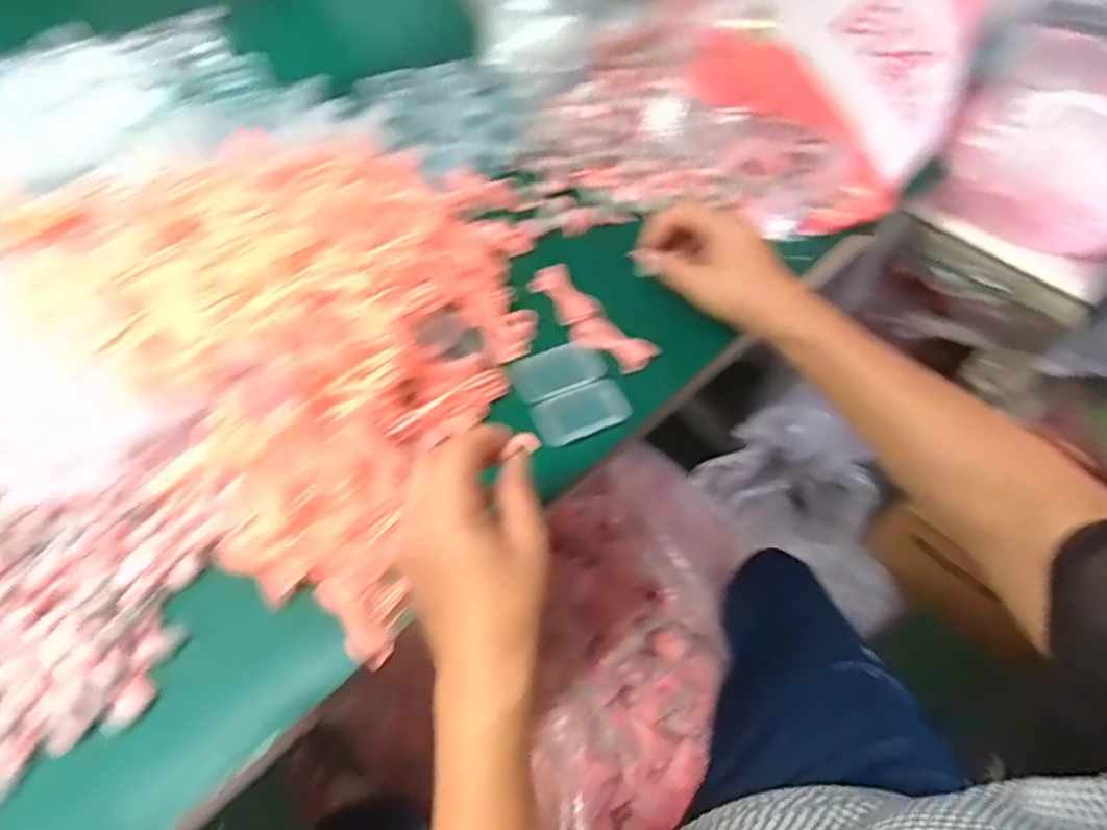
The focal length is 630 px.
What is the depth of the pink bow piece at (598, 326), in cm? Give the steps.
Edges: (535, 272), (643, 369)
Physical size ≈ 11.2 cm
Apparent size = sqrt((643 - 535)^2 + (369 - 272)^2) = 145 px
Distance = focal length * physical size / apparent size = 630 * 11.2 / 145 = 48.7 cm
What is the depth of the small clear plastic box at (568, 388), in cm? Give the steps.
Edges: (545, 350), (590, 435)
Physical size ≈ 7.0 cm
Apparent size = sqrt((590 - 545)^2 + (435 - 350)^2) = 96 px
Distance = focal length * physical size / apparent size = 630 * 7.0 / 96 = 45.9 cm
